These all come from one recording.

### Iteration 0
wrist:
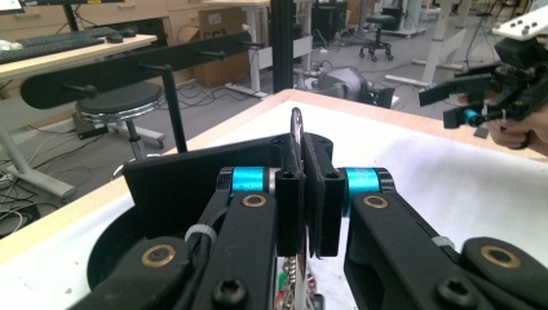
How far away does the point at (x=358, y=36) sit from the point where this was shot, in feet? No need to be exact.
14 feet


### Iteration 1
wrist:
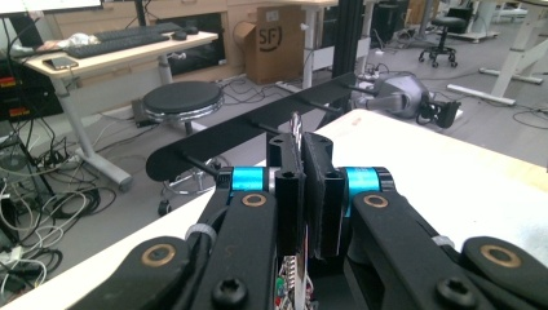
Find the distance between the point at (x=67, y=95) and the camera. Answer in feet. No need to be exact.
5 feet

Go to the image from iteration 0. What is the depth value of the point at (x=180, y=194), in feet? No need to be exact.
1 foot

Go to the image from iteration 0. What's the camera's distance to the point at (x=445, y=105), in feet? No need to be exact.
7 feet

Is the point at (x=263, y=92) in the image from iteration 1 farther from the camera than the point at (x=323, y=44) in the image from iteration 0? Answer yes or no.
no

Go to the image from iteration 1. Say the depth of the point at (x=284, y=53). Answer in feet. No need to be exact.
9 feet

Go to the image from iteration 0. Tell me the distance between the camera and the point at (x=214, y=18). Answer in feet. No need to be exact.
8 feet

